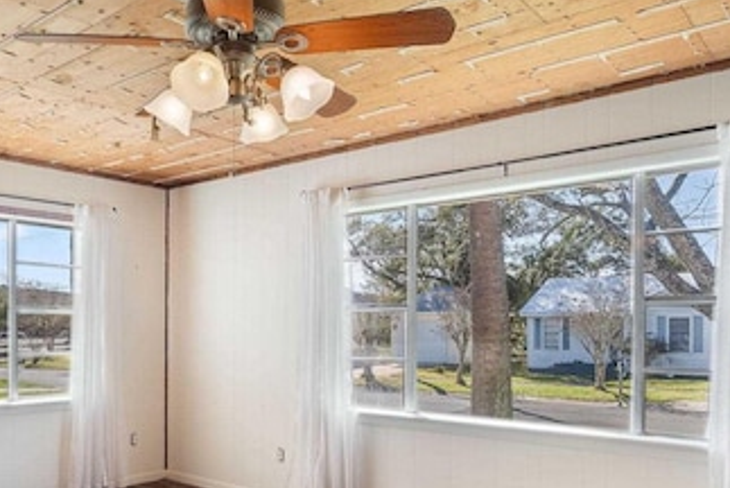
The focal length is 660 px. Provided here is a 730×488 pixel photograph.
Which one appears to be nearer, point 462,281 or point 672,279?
point 672,279

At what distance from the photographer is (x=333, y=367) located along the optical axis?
479 cm

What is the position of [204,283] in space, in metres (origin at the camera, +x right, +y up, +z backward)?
(-1.45, -0.35, -5.81)

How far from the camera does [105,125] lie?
13.6 ft

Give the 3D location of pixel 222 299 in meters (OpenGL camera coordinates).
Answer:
(-1.25, -0.48, -5.68)

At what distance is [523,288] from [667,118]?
1764 mm

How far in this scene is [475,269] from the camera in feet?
17.6

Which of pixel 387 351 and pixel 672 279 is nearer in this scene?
pixel 672 279

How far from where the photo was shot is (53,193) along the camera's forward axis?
5136 mm

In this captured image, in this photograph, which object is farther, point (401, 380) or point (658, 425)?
point (401, 380)

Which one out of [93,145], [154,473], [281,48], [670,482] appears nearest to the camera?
[281,48]

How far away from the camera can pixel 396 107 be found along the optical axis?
13.8 feet

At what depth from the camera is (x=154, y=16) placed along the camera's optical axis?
2.74 metres

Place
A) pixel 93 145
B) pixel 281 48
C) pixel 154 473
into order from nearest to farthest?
pixel 281 48 < pixel 93 145 < pixel 154 473

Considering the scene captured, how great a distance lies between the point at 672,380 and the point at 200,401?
362cm

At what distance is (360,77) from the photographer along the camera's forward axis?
363 cm

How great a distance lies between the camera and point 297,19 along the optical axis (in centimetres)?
290

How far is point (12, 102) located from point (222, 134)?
1334 millimetres

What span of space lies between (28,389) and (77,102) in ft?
9.48

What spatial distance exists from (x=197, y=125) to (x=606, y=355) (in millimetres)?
3238

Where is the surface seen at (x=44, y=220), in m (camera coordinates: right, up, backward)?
(-2.59, 0.21, -5.06)

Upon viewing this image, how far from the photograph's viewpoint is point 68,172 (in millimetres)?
5264

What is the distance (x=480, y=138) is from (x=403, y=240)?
0.89 m
